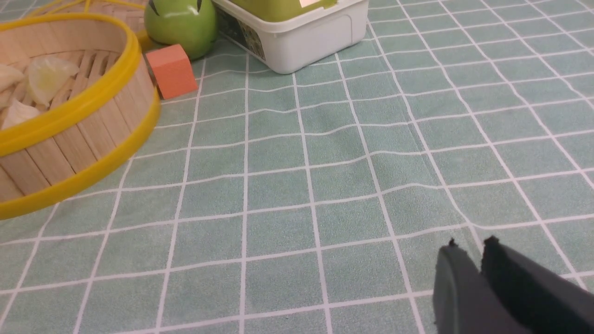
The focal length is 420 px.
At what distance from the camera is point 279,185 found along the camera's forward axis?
0.310m

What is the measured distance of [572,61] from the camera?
393 millimetres

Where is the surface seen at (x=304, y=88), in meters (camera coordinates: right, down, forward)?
(-0.002, -0.083, 0.404)

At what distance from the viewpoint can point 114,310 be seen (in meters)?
0.246

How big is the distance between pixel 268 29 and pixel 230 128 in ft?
0.325

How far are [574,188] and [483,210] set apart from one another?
0.065 metres

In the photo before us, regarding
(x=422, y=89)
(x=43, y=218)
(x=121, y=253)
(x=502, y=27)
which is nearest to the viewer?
(x=121, y=253)

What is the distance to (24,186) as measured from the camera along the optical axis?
30.3 centimetres

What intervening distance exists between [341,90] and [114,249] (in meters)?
0.236

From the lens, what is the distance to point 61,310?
0.250 meters

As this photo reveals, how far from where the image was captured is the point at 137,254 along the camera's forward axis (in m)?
0.275

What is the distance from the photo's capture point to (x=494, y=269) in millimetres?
97

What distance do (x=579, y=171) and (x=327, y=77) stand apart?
22.8 cm

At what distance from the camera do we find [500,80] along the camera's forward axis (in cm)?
38.3

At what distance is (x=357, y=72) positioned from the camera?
417 mm

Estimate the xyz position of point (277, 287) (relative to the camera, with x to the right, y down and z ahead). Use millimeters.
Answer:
(-17, 66, 247)

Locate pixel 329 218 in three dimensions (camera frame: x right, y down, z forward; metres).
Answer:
(0.016, 0.029, 0.282)

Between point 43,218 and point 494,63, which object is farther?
point 494,63

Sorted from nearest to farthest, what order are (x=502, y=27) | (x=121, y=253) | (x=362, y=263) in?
(x=362, y=263) → (x=121, y=253) → (x=502, y=27)

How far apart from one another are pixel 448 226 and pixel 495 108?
0.141 m

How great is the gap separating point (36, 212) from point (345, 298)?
0.239m

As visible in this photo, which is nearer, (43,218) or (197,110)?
(43,218)

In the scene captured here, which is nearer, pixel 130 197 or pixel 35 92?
pixel 130 197
